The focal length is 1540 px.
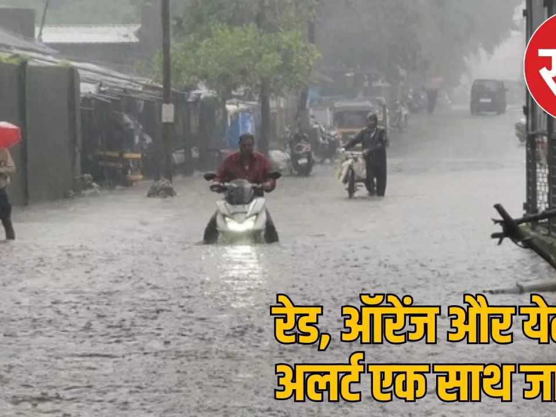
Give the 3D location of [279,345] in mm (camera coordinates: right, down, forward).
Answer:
(10, 928, 10406)

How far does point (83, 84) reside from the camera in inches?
1423

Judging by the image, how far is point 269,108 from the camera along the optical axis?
154ft

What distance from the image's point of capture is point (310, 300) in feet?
43.1

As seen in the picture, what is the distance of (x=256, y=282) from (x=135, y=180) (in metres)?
22.8

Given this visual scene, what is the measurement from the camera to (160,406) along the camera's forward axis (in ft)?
27.2

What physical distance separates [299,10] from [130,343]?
37.8m

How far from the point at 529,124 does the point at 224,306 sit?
7960mm

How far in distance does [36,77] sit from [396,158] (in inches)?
951

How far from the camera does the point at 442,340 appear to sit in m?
10.7

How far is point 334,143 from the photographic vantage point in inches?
2028

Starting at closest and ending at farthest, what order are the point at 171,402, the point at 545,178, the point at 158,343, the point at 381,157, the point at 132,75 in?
the point at 171,402 → the point at 158,343 → the point at 545,178 → the point at 381,157 → the point at 132,75

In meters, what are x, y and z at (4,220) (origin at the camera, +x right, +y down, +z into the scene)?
(-3.53, 0.16, 19.83)

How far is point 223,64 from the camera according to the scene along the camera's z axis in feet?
141

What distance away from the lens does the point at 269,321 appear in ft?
38.2

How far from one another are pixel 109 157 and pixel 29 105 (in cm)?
540

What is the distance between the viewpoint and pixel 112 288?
14.3 m

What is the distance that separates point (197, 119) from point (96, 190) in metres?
12.4

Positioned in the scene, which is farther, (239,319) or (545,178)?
(545,178)

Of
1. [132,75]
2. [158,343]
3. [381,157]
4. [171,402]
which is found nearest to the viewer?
[171,402]

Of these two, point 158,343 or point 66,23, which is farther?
point 66,23

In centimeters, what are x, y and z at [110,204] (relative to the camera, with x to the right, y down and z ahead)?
(-325, -8, 2977)
